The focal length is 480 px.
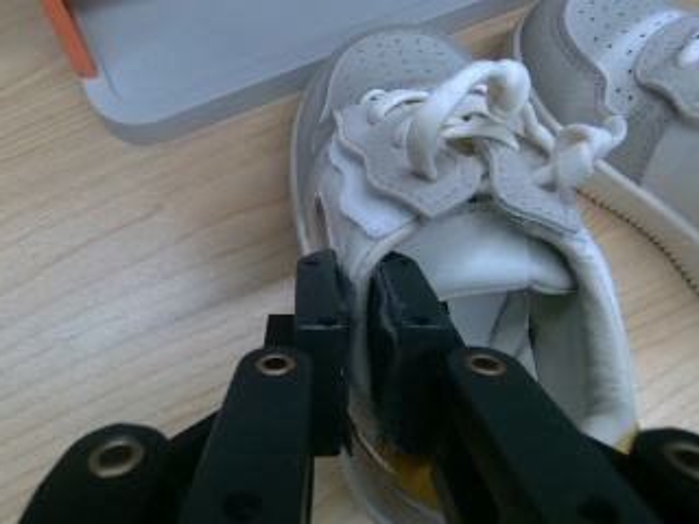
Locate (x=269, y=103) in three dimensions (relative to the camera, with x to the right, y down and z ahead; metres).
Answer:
(-0.032, -0.064, 0.189)

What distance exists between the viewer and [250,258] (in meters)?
0.166

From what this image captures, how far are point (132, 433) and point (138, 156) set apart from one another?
14.3cm

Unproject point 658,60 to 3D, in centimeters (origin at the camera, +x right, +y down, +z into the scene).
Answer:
(9.4, -6.2, 15.3)

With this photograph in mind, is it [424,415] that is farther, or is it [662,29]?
[662,29]

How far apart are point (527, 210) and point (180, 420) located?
0.383ft

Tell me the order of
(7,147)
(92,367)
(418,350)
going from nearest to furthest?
(418,350), (92,367), (7,147)

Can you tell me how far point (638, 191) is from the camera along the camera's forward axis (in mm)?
167

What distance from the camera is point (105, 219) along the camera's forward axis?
16.5cm

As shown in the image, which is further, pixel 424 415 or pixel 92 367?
pixel 92 367

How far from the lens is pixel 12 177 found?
6.57 inches

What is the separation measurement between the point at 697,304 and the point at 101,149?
8.84 inches

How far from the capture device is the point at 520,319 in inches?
5.41

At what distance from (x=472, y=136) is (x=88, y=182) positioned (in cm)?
14.1

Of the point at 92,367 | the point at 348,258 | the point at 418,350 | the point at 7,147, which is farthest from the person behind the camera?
the point at 7,147

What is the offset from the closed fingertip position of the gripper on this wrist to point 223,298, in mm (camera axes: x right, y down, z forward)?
(-42, 5, 46)

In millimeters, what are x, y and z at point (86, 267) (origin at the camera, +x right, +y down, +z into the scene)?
(-92, 2, 158)

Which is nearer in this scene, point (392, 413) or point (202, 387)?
point (392, 413)

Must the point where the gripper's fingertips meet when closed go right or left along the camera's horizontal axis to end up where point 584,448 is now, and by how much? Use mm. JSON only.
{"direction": "right", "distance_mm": 28}

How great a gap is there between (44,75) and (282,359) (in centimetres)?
18.5

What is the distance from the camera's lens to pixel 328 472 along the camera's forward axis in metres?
0.143

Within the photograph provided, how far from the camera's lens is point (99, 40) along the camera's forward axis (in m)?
0.182

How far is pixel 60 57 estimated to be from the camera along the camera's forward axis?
188mm

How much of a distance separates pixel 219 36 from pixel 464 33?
0.106 metres

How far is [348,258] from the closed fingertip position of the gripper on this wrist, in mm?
16

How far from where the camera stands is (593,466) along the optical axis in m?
0.055

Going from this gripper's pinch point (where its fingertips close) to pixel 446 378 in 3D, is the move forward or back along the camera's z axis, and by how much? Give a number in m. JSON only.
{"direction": "back", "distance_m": 0.041}
